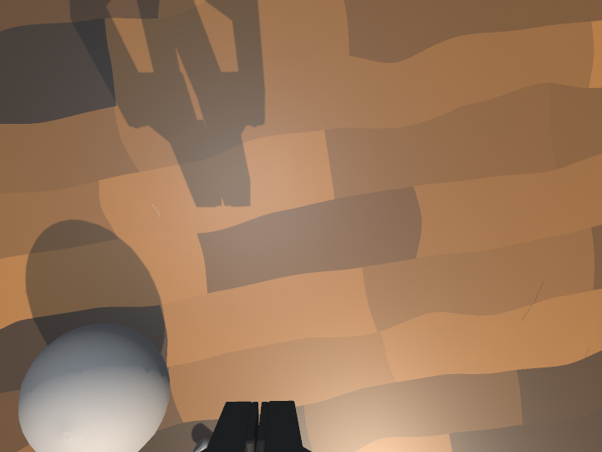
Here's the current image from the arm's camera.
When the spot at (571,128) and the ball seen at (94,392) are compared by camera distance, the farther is the spot at (571,128).
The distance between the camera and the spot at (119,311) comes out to 0.218 meters.
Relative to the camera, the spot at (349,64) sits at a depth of 0.204 meters.
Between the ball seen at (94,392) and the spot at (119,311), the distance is 0.054 meters.
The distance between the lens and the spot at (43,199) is 0.209 meters.
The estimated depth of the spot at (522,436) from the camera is 0.236 meters.
